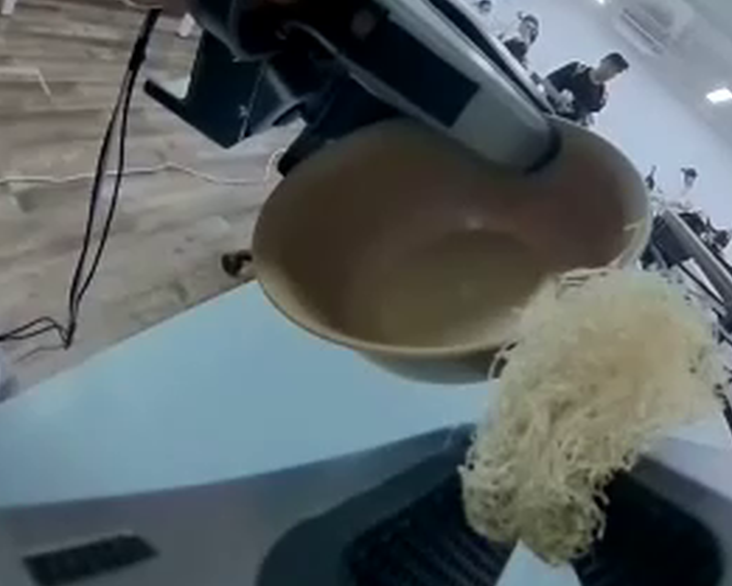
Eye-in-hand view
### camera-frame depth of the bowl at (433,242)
0.171 meters

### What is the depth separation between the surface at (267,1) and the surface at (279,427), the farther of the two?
0.266 meters

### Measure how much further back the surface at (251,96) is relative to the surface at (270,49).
0.024 meters

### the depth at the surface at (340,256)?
0.163 meters

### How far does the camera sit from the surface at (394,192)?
0.170 meters

